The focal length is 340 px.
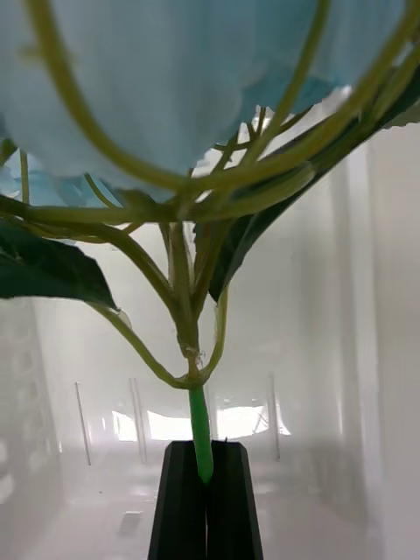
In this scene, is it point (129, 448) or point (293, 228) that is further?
point (129, 448)

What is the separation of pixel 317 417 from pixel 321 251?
126 millimetres

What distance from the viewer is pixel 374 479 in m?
0.232

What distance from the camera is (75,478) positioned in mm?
286

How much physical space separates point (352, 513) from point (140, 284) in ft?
0.757

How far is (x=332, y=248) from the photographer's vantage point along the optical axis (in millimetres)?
245

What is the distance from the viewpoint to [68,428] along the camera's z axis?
282 millimetres

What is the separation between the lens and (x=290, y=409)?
0.855ft

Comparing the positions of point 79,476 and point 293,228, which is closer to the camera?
point 293,228

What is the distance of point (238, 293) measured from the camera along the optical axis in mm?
254

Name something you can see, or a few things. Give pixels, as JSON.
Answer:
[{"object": "blue hydrangea", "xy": [175, 79]}]

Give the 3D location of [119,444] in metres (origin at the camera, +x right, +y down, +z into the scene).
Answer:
(-0.073, 0.135, 0.280)

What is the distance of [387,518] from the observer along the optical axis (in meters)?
0.274

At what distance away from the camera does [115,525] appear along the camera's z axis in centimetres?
26.6

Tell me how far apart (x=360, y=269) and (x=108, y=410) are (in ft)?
0.741

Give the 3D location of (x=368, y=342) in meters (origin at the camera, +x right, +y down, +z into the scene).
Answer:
(0.117, 0.046, 0.250)

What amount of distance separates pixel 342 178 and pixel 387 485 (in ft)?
0.795

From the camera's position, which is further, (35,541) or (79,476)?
(79,476)
